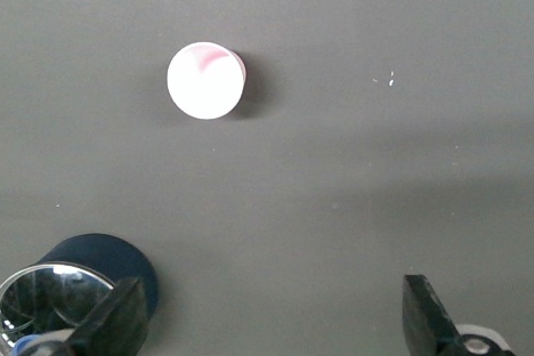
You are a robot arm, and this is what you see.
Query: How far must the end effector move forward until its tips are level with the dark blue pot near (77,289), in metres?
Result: The forward offset of the dark blue pot near (77,289) from the gripper's fingertips along the approach axis is 0.330m.
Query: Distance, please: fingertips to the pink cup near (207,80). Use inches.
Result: The gap from the gripper tips to the pink cup near (207,80) is around 14.8in.
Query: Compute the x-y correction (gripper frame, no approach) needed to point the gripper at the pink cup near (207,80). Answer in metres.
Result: The sideways and vertical offset from the gripper's axis to the pink cup near (207,80) is 0.100m left and 0.098m up.
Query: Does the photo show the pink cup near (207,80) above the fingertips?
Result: Yes.
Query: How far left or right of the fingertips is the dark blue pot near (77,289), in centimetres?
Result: The lateral offset of the dark blue pot near (77,289) from the gripper fingertips is 25.2cm left.
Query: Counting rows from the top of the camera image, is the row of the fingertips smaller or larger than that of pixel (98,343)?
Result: The row number is smaller for the fingertips.
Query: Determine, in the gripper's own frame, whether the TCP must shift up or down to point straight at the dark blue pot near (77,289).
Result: In the gripper's frame, pointing straight at the dark blue pot near (77,289) requires the gripper to move down.
